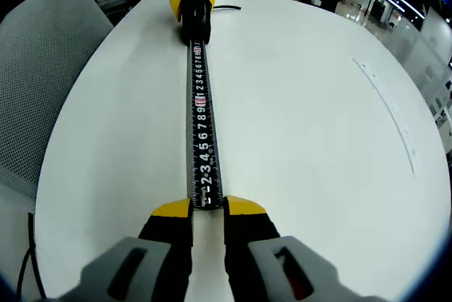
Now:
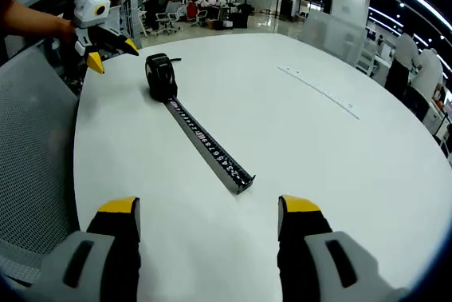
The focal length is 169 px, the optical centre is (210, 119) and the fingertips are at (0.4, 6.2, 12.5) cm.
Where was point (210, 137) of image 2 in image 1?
[211, 109]
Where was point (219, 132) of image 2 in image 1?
[234, 109]
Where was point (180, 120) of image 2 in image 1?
[189, 71]
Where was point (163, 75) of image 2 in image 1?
[192, 10]
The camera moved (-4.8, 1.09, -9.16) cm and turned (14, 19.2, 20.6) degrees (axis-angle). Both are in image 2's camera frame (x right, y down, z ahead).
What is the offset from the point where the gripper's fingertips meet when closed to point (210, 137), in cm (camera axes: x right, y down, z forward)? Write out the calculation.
In image 1: (211, 109)
Lens distortion: small
With the camera's turn undone = (211, 109) rotated by (-14, -19.2, -20.6) degrees = (157, 162)
Disparity in x = 157 - 210 = -53 px
Pixels from centre = 157 - 210 = -53 px
Depth = (focal length * move right - pixels from centre * move ahead) / disparity = (169 * (-4.8) - (-53) * (-9.16)) / (-53) = (-811.2 - 485.48) / (-53) = -1296.68 / (-53) = 24.5 cm
Right of the camera = (x - centre x) * depth / focal length = (210 - 210) * 24.5 / 169 = 0.0 cm
Down from the camera = (y - centre y) * depth / focal length = (137 - 119) * 24.5 / 169 = 2.6 cm
From the fingertips = (right, down, depth) - fingertips = (0.0, 2.6, 24.5) - (0.4, 6.2, 12.5) = (-0.4, -3.6, 12.0) cm
Is that point where the fingertips would close? no
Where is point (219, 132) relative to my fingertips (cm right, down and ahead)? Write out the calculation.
In image 1: (234, 109)
Lens distortion: small
With the camera's turn undone = (234, 109) rotated by (-14, -19.2, -20.6) degrees = (180, 153)
Disparity in x = 180 - 219 = -39 px
Pixels from centre = 180 - 210 = -30 px
Depth = (focal length * move right - pixels from centre * move ahead) / disparity = (169 * (-4.8) - (-30) * (-9.16)) / (-39) = (-811.2 - 274.8) / (-39) = -1086 / (-39) = 27.8 cm
Right of the camera = (x - centre x) * depth / focal length = (219 - 210) * 27.8 / 169 = 1.5 cm
Down from the camera = (y - centre y) * depth / focal length = (132 - 119) * 27.8 / 169 = 2.1 cm
From the fingertips = (right, down, depth) - fingertips = (1.5, 2.1, 27.8) - (0.4, 6.2, 12.5) = (1.1, -4.1, 15.3) cm
Is that point where the fingertips would close? no
